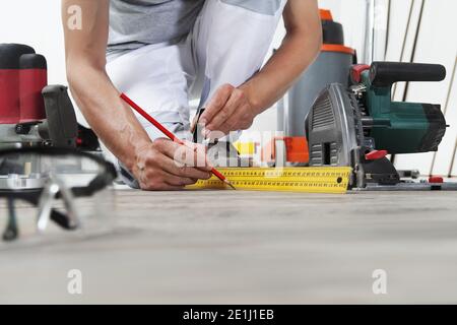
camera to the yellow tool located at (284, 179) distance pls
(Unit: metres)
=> approximately 1.037 metres
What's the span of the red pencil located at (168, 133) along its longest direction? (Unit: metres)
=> approximately 0.182 metres
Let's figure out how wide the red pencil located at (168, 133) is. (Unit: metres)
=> approximately 0.007 metres
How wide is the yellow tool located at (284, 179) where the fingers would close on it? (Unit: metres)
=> approximately 0.028 metres
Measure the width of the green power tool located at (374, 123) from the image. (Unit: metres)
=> approximately 0.224 metres
